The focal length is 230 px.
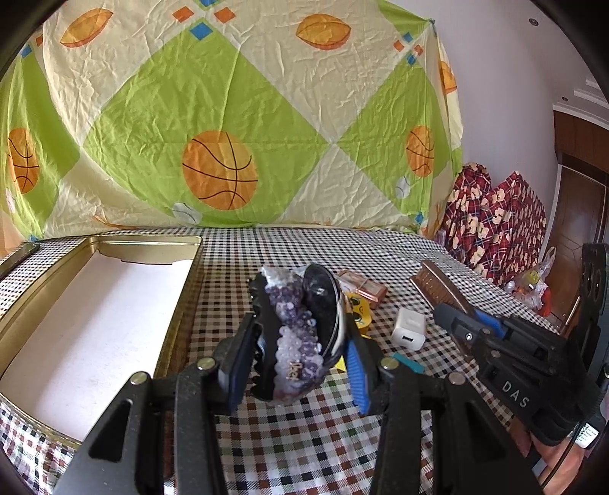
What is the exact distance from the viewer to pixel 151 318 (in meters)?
0.20

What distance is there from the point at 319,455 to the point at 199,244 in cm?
25.3

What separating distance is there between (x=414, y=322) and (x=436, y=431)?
0.20 m

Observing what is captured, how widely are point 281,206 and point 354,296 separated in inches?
11.89

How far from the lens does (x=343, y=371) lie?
0.617ft

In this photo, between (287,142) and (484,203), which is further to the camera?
(484,203)

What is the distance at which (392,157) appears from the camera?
539mm

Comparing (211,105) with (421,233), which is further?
(421,233)

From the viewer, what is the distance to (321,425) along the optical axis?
0.446ft

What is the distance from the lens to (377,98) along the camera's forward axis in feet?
1.49

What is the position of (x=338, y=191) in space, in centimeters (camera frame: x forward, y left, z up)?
(52.7, -9.7, 16.3)

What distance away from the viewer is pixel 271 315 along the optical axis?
0.10m

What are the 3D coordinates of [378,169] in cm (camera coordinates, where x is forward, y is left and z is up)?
(54.0, -20.8, 23.3)

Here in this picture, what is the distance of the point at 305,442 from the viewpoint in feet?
0.40

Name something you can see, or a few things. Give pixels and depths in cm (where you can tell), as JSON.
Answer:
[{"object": "checkered cloth", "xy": [304, 438], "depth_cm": 12.5}, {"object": "purple crystal rock", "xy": [294, 335], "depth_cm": 9.4}, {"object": "gold tin box", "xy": [49, 301]}]

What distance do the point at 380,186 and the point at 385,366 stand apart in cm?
57.1

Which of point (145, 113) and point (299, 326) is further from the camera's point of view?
point (145, 113)

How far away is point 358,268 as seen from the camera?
394 millimetres
